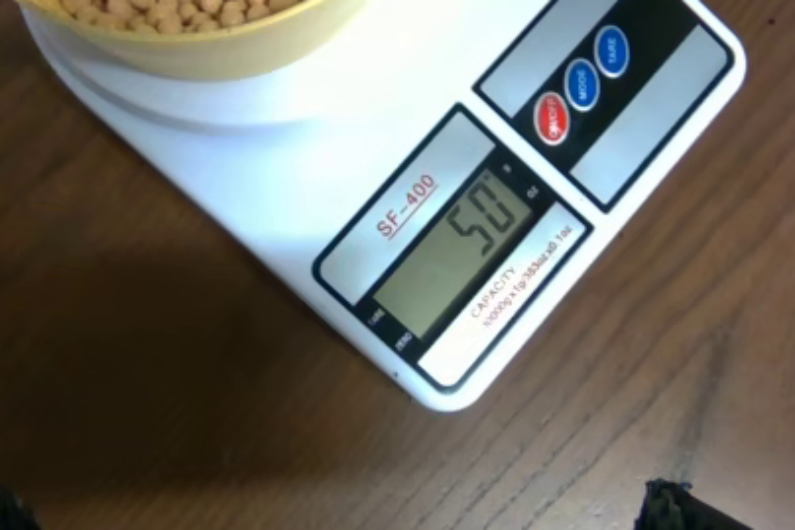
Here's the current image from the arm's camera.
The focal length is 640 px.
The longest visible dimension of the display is 2 inches.
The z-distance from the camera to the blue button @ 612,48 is 8 inches.
